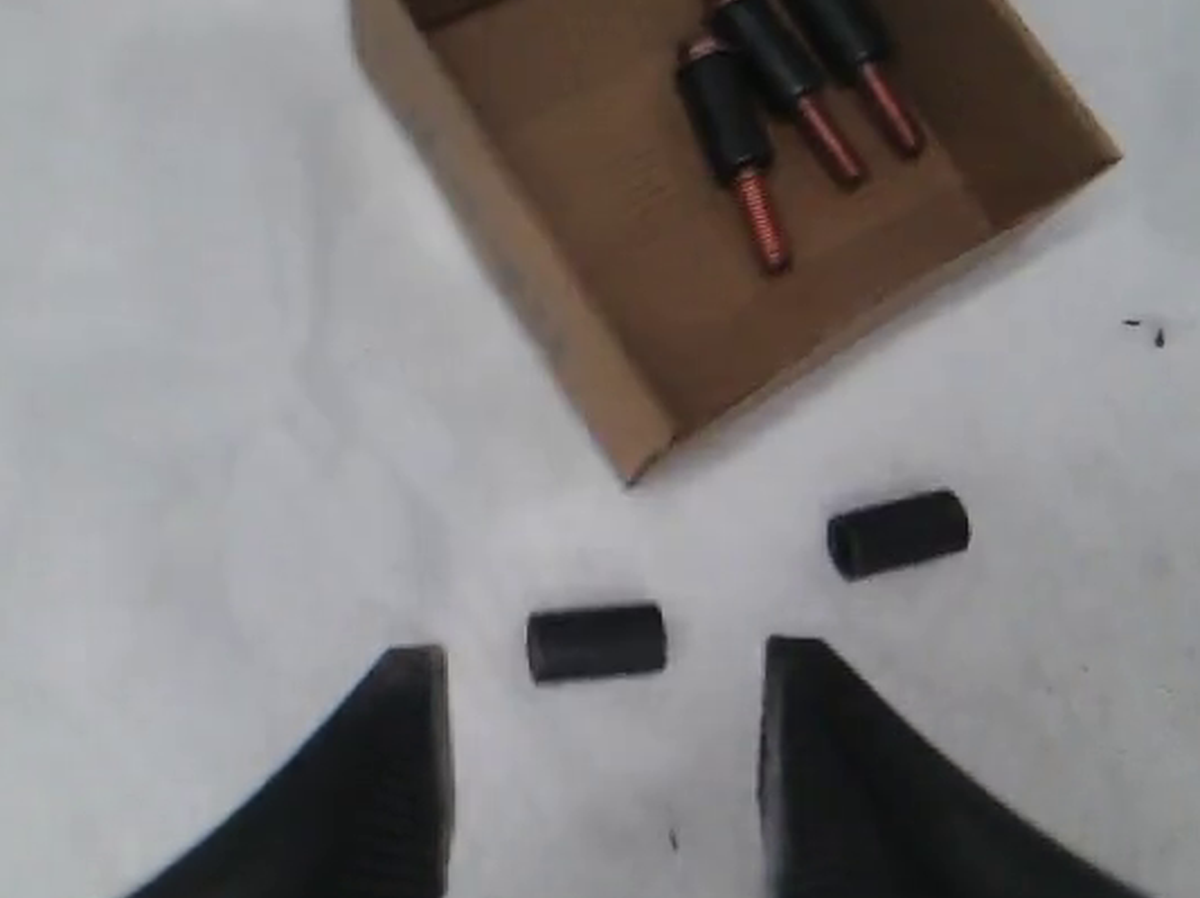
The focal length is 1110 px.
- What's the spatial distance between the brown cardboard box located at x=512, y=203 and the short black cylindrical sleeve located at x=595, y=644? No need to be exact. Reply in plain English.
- The estimated distance from the short black cylindrical sleeve to the brown cardboard box is 104 mm.
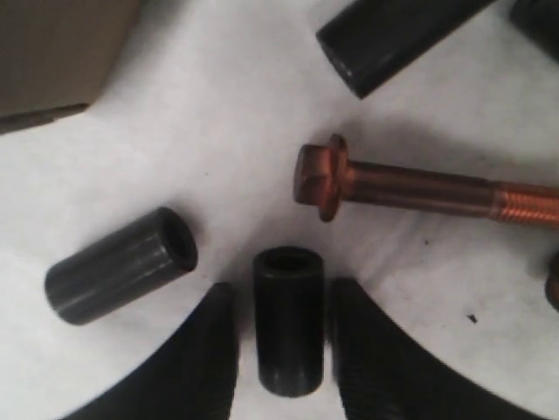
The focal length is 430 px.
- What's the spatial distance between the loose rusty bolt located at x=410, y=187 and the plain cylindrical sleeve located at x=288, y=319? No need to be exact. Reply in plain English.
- The estimated distance from the plain cylindrical sleeve to the loose rusty bolt is 43 mm.
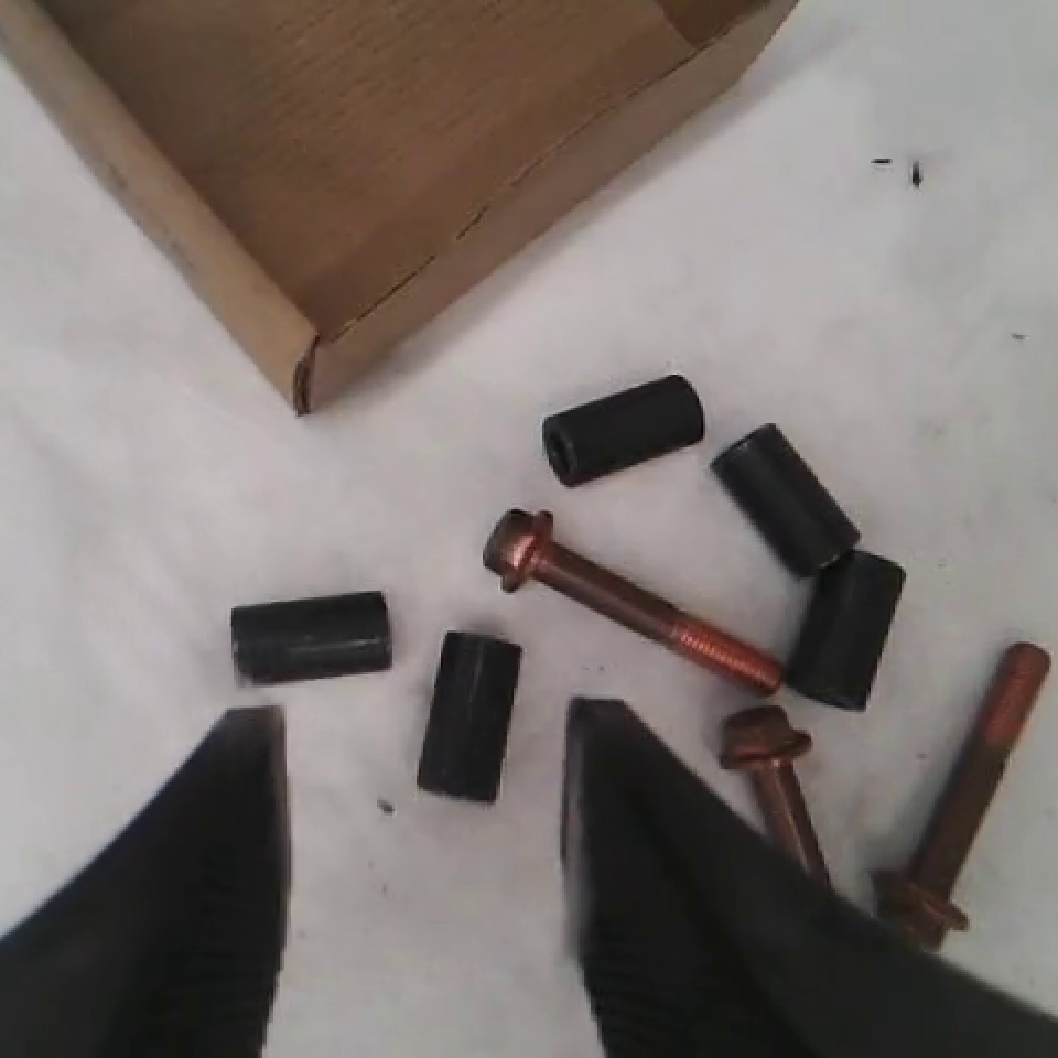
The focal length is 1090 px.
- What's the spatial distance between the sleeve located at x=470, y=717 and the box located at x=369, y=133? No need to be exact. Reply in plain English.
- The estimated distance from the box to the sleeve is 140 mm.
